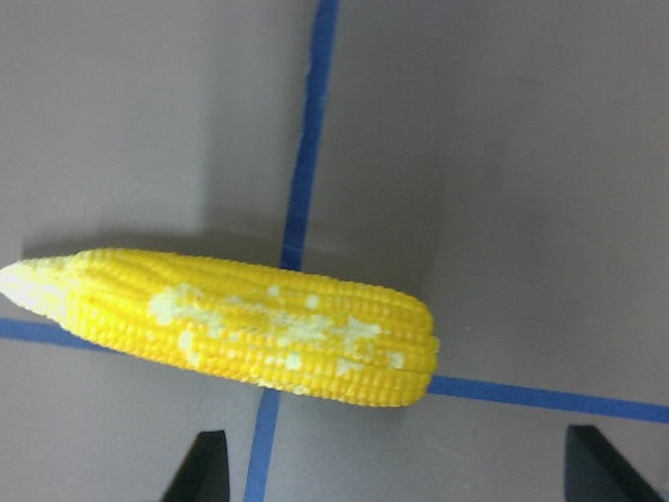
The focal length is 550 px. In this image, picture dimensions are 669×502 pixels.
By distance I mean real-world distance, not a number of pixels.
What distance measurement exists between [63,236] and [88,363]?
62mm

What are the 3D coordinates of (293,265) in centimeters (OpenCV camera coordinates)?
(-1.9, 0.7, 26.5)

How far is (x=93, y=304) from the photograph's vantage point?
221 mm

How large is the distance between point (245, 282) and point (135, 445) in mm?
117

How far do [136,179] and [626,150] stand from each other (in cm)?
23.2

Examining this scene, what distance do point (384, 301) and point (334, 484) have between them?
116 mm

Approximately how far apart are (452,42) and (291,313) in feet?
0.463

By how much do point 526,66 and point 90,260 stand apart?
209mm

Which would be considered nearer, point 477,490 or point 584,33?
point 584,33

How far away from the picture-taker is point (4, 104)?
0.243 meters

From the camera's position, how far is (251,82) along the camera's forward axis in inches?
9.73

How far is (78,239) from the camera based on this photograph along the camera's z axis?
0.257 meters

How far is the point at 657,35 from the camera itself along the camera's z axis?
0.829ft

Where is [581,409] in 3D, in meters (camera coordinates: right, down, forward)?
(0.130, 0.083, 0.289)

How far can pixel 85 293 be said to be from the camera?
22.2 cm

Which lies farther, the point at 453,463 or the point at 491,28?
the point at 453,463

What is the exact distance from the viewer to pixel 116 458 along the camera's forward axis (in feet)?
0.920

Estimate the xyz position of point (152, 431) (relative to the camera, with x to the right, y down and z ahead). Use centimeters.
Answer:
(-9.1, 8.9, 27.9)

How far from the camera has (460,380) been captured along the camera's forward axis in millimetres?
281

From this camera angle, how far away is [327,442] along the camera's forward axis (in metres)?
0.284

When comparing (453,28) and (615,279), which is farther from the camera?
(615,279)
